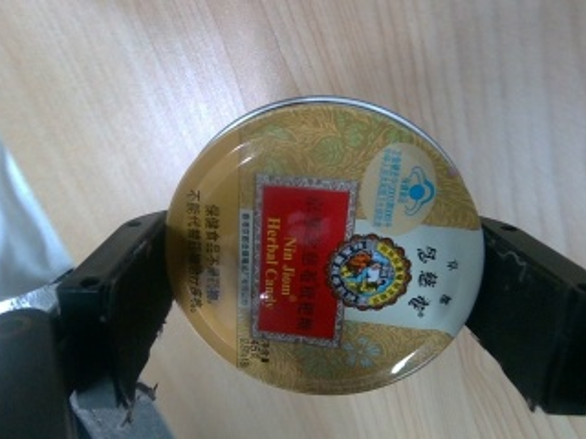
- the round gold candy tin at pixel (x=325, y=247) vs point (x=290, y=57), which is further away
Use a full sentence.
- In terms of distance to the camera, between the round gold candy tin at pixel (x=325, y=247) and point (x=290, y=57) the larger belongs to point (x=290, y=57).
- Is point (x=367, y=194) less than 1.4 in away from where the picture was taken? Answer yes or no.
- no
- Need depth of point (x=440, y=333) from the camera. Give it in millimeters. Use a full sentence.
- Point (x=440, y=333) appears at a camera distance of 85 mm.
